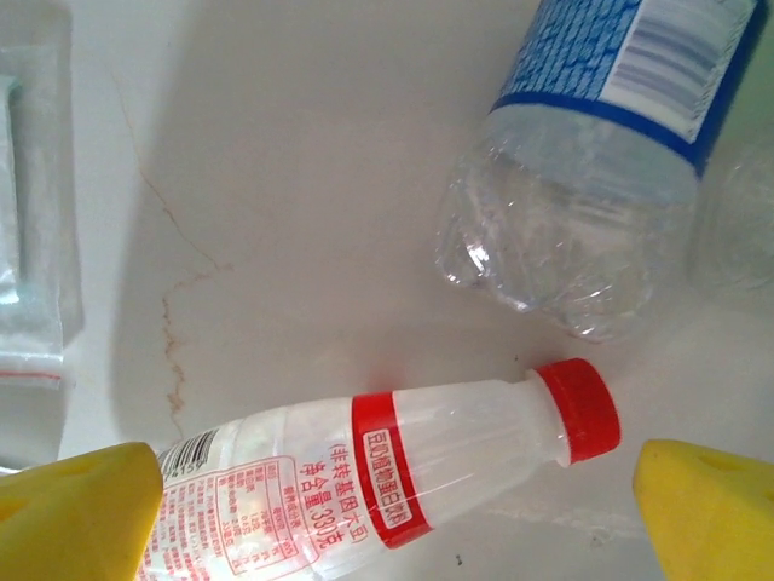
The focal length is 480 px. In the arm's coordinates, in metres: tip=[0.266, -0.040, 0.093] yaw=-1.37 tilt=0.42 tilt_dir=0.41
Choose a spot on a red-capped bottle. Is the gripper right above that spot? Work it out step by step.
Red-capped bottle: pixel (398, 466)
Spot straight below the gripper: (410, 403)
Offset right in the image: about -0.003 m
Offset up in the image: about -0.014 m
Image right, in the arm's axes = (cos(yaw), sin(yaw)) = (cos(-1.37), sin(-1.37)) = (0.199, -0.980)
Image up, in the arm's axes = (-sin(yaw), cos(yaw)) = (0.980, 0.199)
Move = offset right * image right + offset up * image up = -0.003 * (0.199, -0.980) + (-0.014) * (0.980, 0.199) = (-0.014, 0.000) m
Goal = tip + move = (0.266, -0.040) + (-0.014, 0.000) = (0.252, -0.040) m
Length of the move = sqrt((-0.014)^2 + 0.000^2) = 0.014 m
Lined up (within 0.02 m)? 0.014 < 0.02, so yes
